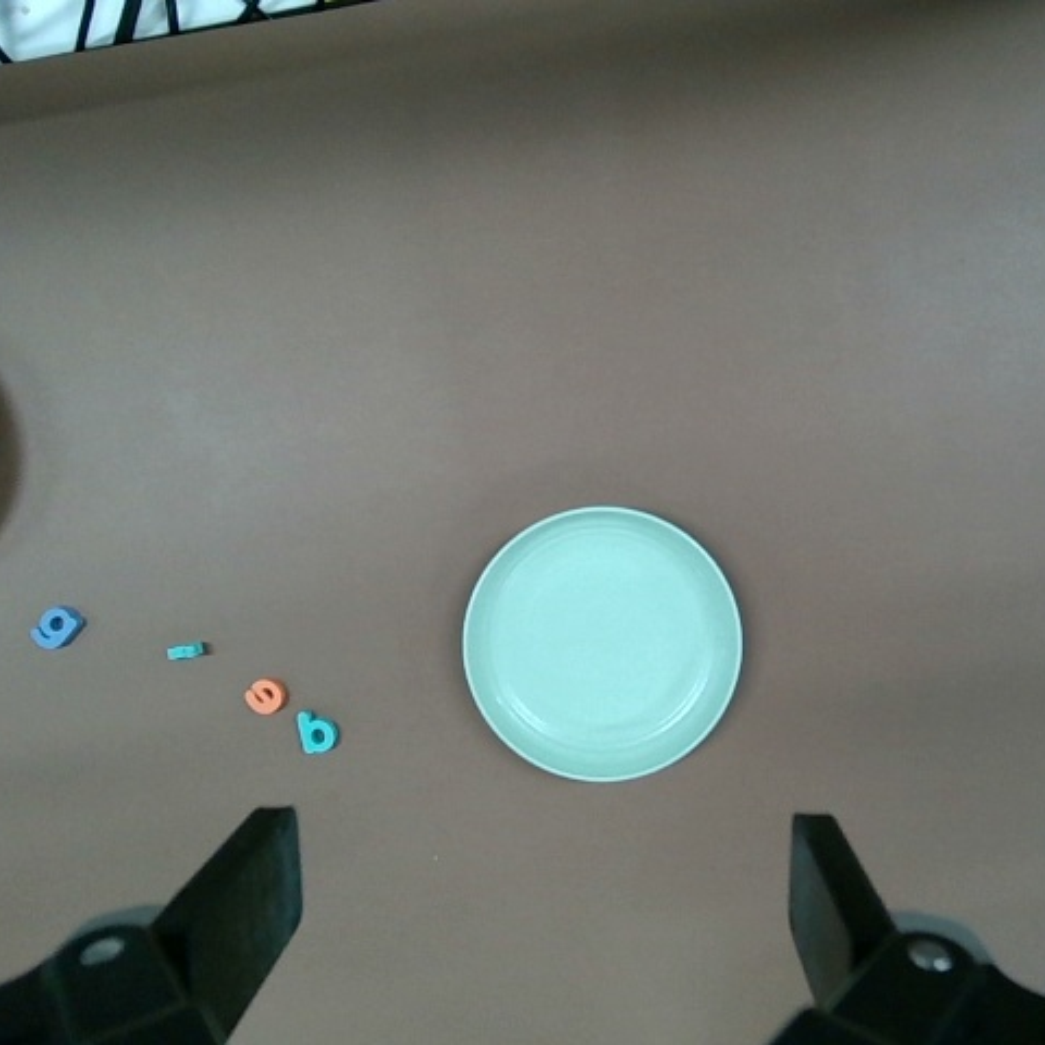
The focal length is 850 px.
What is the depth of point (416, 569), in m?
0.623
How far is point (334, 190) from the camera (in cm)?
60.3
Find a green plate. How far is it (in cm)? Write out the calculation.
Location: (599, 630)
Edge pixels: (464, 644), (741, 644)
Size in pixels = 741 - 464 = 277 px
Actual size ≈ 19.8 cm
Depth = focal length × actual size / size in pixels = 850 × 19.8 / 277 = 60.8 cm
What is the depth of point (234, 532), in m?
0.621
